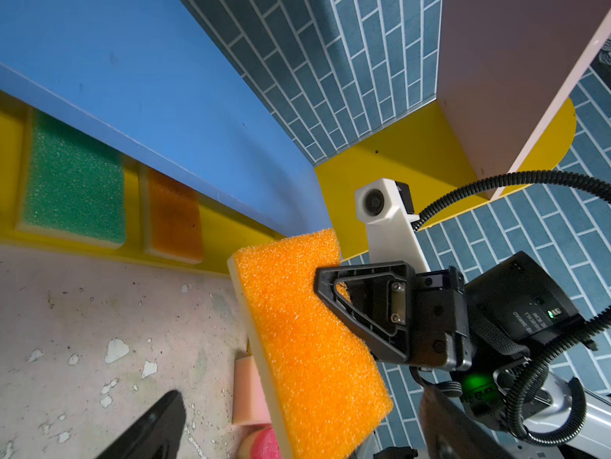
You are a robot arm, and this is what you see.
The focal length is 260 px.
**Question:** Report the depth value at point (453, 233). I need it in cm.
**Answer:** 74.8 centimeters

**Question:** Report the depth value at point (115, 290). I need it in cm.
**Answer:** 23.9 centimeters

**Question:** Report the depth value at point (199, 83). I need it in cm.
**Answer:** 23.6 centimeters

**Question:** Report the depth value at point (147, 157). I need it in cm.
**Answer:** 15.5 centimeters

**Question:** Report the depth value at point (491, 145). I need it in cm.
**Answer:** 35.1 centimeters

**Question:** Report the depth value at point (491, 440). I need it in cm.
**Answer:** 6.4 centimeters

